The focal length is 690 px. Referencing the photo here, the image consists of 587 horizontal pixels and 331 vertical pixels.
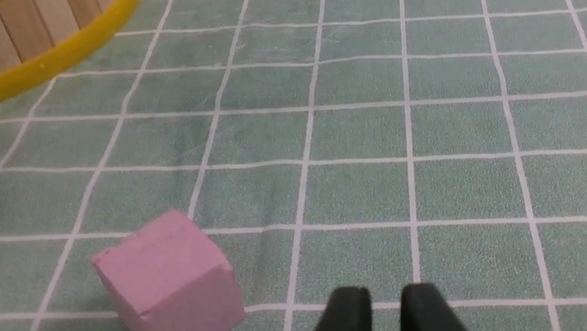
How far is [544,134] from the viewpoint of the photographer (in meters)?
0.310

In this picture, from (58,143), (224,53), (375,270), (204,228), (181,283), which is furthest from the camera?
(224,53)

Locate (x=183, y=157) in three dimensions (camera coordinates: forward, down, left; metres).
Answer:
(0.332, -0.004, 0.051)

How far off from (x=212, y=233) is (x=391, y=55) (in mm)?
145

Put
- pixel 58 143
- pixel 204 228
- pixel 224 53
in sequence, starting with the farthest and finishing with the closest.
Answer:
pixel 224 53
pixel 58 143
pixel 204 228

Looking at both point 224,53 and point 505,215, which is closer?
point 505,215

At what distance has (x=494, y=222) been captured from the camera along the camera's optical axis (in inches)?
10.88

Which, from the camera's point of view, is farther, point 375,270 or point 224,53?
point 224,53

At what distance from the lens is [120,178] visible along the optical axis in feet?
1.075

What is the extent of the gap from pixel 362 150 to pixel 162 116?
0.106 metres

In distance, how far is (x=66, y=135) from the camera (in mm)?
356

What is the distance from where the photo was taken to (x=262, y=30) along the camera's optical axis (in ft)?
1.330

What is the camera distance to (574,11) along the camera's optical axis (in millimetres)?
379

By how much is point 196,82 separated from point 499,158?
0.545ft

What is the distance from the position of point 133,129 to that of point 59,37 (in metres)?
0.079

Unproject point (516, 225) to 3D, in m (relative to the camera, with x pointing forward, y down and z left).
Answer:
(0.273, 0.024, -0.090)

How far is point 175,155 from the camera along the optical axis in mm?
334

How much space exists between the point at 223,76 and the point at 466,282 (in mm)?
182

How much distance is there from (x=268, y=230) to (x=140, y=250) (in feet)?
0.205

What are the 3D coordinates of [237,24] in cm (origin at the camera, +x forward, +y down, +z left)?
(41.5, -8.4, 3.3)

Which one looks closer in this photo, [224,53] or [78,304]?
[78,304]

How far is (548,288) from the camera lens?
0.819ft

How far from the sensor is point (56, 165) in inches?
13.41
